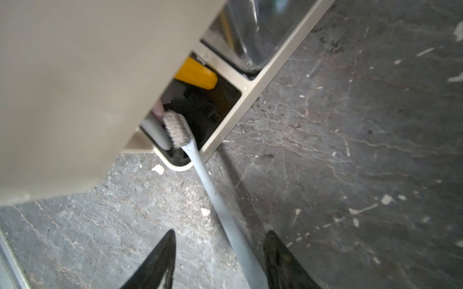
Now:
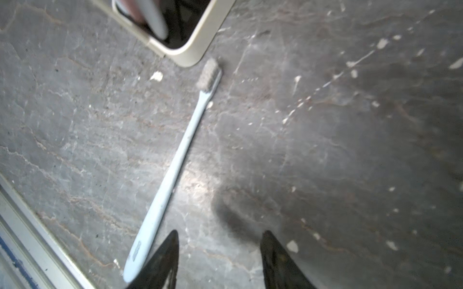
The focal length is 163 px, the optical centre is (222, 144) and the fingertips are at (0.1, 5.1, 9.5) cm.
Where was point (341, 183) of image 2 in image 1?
out of view
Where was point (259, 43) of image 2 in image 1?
[262, 165]
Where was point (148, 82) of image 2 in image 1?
[149, 173]
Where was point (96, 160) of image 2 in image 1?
[89, 236]
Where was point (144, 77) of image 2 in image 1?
[146, 167]
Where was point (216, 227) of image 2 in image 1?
out of view
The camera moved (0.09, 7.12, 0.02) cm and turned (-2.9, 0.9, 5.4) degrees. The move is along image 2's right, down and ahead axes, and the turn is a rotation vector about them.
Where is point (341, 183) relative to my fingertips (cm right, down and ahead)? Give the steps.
Same point in image 1: out of view, so can't triangulate
Estimated depth ≈ 10.2 cm
Right of the camera ≈ 7.5 cm
Down from the camera ≈ 2.3 cm
Offset = (right, down, depth) - fingertips = (7.5, 2.3, 10.2) - (0.1, 5.1, 9.5) = (7.4, -2.8, 0.7) cm
If I closed now, would that point be between the fingertips? no
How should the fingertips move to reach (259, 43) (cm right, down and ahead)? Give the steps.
Same point in image 1: (262, 165)
Lens distortion: small
Without the rotation = (262, 165) rotated by (2.9, -0.9, -5.4) degrees = (261, 153)
Disparity in y = 153 - 43 = 110 px
Pixels from centre = 153 - 144 = 9 px
Depth = (focal length · move down - pixels from centre · move ahead) / disparity = (163 · 7.12 - 9 · 0.02) / 110 = (1160.56 - 0.18) / 110 = 1160.38 / 110 = 10.5 cm
Right of the camera ≈ 2.4 cm
Down from the camera ≈ -6.1 cm
Offset = (right, down, depth) - fingertips = (2.4, -6.1, 10.5) - (0.1, 5.1, 9.5) = (2.3, -11.2, 1.0) cm
If I closed now, would that point be between the fingertips? no
